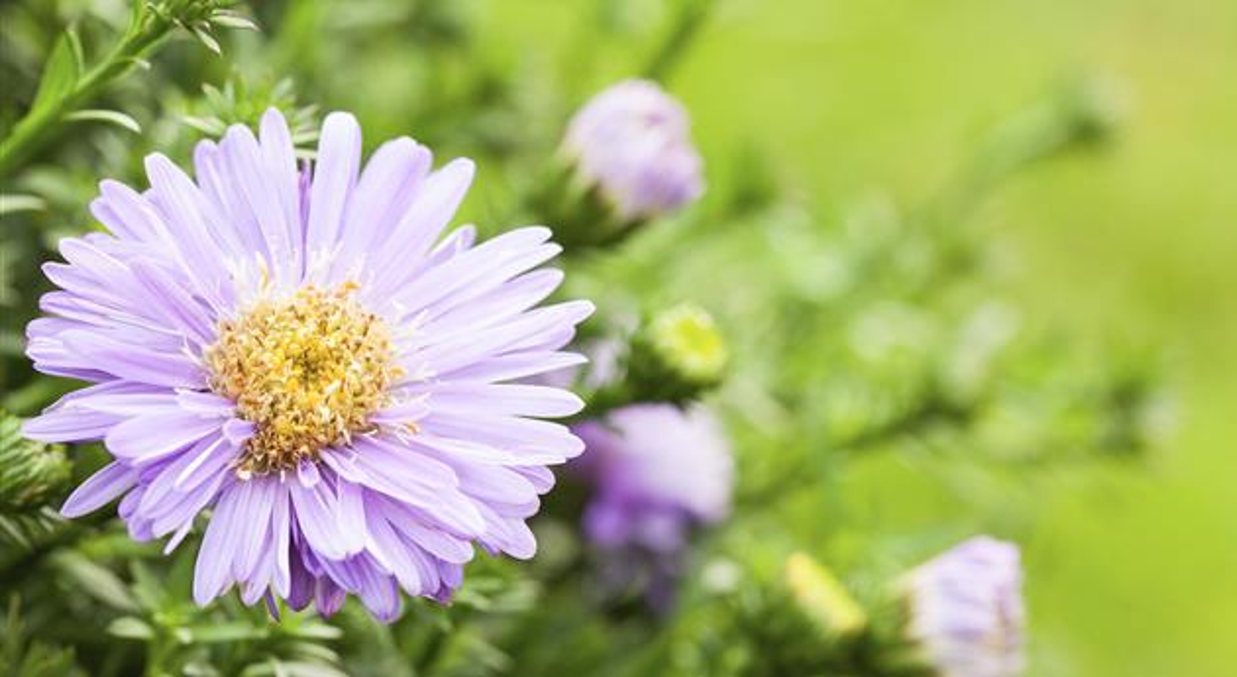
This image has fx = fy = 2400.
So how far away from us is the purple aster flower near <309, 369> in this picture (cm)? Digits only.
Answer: 15.3
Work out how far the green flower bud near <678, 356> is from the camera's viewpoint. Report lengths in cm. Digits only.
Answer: 17.1
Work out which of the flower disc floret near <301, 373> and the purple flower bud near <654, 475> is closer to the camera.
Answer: flower disc floret
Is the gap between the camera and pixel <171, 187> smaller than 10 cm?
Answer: no
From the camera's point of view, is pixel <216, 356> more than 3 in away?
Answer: yes
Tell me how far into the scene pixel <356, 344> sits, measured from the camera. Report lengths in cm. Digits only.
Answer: 15.3
